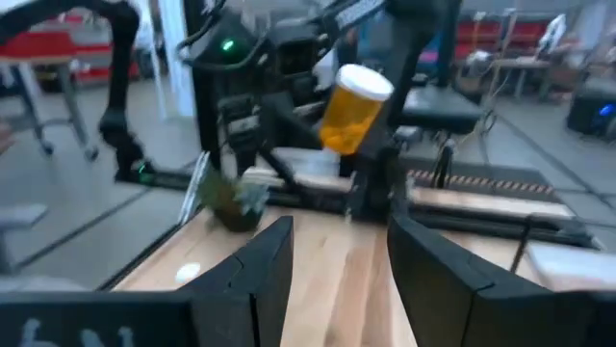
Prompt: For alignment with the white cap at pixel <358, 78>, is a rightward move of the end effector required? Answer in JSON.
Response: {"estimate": true}

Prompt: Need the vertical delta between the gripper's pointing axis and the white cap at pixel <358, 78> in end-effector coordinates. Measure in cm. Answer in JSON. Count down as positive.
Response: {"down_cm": -3.9}

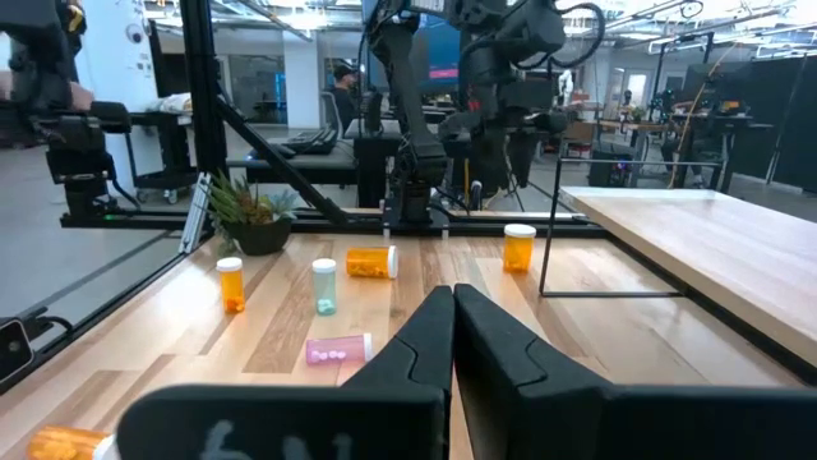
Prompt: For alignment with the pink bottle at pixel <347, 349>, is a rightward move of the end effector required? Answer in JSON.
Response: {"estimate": false}

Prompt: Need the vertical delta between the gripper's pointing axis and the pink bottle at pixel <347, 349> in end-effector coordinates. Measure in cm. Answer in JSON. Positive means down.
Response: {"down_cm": 20.9}

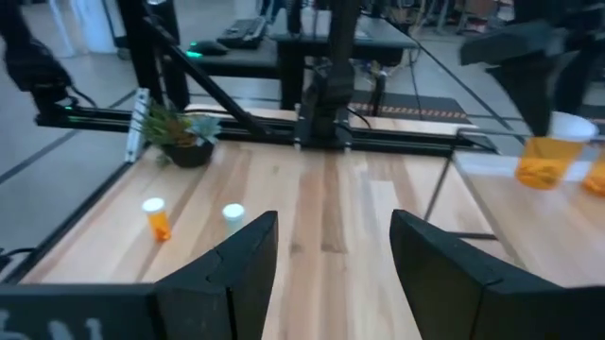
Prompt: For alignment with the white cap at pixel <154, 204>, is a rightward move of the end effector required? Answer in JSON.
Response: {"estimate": false}

